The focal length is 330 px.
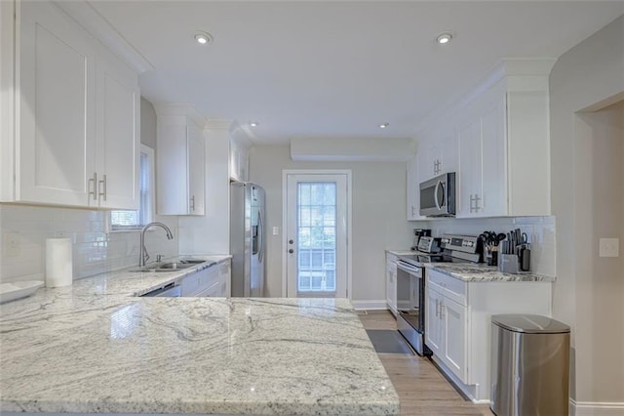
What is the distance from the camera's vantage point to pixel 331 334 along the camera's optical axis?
1.11 m

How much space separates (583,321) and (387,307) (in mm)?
2805

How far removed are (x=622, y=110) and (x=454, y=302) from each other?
1.66 metres

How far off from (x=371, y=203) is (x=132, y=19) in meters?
3.71

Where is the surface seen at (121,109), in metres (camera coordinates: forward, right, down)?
(2.08, -1.19, -0.61)

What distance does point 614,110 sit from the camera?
215cm

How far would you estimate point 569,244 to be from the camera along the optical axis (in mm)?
2162

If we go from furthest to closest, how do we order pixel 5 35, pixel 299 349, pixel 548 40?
pixel 548 40
pixel 5 35
pixel 299 349

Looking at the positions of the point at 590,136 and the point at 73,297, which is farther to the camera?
the point at 590,136

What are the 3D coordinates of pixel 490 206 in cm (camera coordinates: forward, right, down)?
(258, 138, -1)

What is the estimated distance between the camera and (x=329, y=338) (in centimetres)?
108

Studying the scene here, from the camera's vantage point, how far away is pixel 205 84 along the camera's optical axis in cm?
264

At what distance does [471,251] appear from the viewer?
326 cm

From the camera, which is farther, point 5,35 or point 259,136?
point 259,136

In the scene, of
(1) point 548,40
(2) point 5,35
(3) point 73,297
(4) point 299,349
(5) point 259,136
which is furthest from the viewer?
(5) point 259,136

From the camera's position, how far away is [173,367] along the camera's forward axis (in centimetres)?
85

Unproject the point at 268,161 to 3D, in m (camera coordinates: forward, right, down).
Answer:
(4.83, -0.63, -0.67)

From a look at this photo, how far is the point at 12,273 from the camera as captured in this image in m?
1.70

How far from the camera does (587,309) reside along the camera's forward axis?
2.13 m

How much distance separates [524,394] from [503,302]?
1.87 feet

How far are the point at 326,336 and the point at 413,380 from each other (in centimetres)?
208

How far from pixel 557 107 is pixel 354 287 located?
10.8ft
